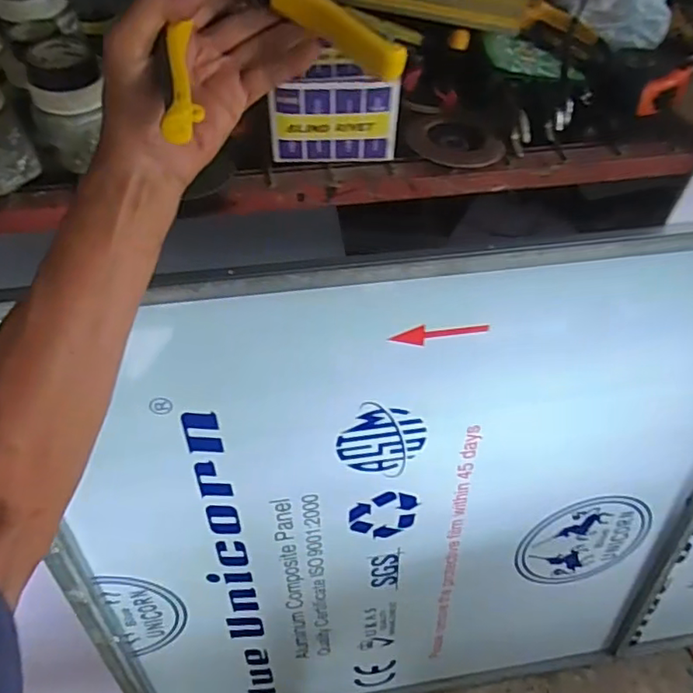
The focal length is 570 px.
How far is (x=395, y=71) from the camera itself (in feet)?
1.196

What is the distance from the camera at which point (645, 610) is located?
3.881 feet

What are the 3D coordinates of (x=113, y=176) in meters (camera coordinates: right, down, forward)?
(-0.142, -0.103, 0.349)

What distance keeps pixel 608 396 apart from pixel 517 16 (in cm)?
68.7

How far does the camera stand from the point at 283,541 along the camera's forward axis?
859mm

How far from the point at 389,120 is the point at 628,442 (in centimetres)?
77.9

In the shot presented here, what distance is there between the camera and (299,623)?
1014mm

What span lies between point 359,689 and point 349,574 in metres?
0.437

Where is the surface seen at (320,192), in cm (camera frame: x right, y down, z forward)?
(-2.4, -14.2, 52.6)

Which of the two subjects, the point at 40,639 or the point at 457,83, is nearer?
the point at 457,83

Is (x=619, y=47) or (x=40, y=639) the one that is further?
(x=40, y=639)

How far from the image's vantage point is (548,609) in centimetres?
123.1

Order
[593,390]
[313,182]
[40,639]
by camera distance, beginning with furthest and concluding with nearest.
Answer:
[40,639]
[593,390]
[313,182]

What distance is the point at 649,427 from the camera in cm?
97.8

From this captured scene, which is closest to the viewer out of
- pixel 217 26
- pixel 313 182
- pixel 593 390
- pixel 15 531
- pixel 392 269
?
pixel 15 531

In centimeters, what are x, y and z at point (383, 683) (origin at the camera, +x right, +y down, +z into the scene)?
(7.8, 71.1, 121.0)

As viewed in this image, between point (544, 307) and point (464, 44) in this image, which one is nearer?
point (464, 44)

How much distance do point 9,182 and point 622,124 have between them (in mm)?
568

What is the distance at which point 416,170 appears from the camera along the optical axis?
537mm

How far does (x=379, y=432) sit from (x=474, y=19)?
48.0cm

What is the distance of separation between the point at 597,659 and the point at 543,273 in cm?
88.4

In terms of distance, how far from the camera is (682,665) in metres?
1.300

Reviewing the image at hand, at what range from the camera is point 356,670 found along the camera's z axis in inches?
45.60
